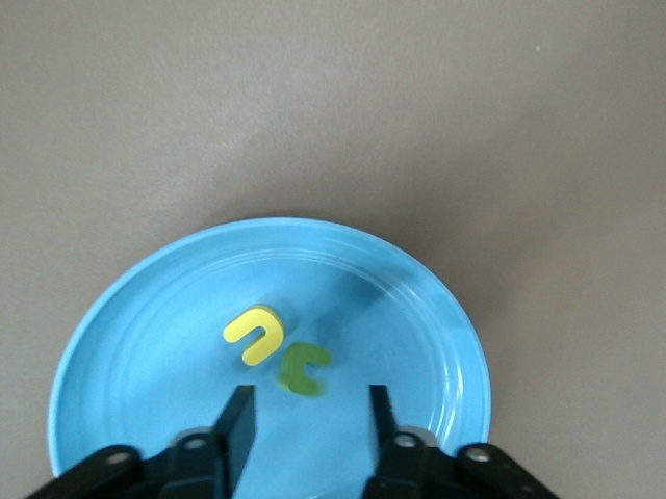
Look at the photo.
Looking at the image, does the blue plate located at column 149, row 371 sit to the right of the end effector?
Nope.

What's the forward offset of the blue plate from the fingertips along the tool axis in centimetres?
2.1 centimeters.

How big a vertical shift, in the gripper frame, aims the gripper at the blue plate in centimetres?
Up 0.6 centimeters.

